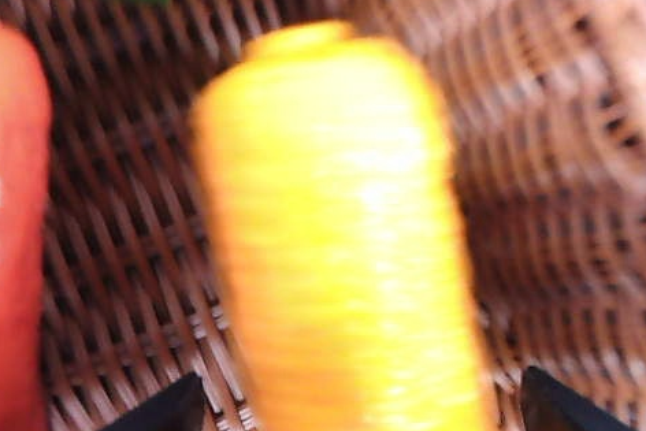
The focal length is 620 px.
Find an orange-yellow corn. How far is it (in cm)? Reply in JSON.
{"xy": [322, 137], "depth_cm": 9.9}
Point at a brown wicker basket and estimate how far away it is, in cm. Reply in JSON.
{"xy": [620, 274], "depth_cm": 12.2}
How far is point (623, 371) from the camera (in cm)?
13.0
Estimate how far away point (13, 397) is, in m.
0.113
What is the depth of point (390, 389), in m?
0.103
